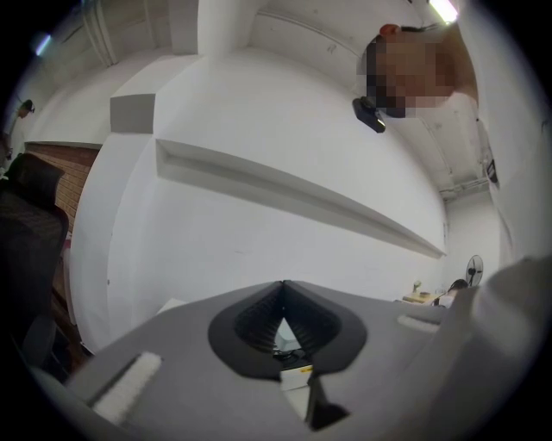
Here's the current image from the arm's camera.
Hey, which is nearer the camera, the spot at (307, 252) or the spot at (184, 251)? the spot at (184, 251)
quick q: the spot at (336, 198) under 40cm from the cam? no
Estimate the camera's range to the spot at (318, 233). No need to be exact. 82cm
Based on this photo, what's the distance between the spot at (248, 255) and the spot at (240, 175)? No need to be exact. 46cm
